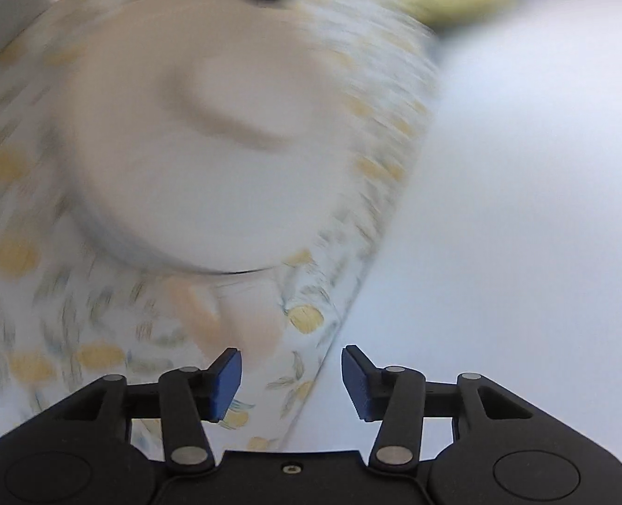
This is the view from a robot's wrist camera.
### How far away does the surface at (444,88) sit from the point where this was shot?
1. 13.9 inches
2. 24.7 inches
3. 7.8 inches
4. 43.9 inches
2

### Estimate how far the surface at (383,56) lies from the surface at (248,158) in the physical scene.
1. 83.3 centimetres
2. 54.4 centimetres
2

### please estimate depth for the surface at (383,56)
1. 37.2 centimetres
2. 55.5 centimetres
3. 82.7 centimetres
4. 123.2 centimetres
2

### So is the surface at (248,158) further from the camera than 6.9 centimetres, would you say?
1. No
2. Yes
2

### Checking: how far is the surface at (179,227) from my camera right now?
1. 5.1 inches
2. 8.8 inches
1

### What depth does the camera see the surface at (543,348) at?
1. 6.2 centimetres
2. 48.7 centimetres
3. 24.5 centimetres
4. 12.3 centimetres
3

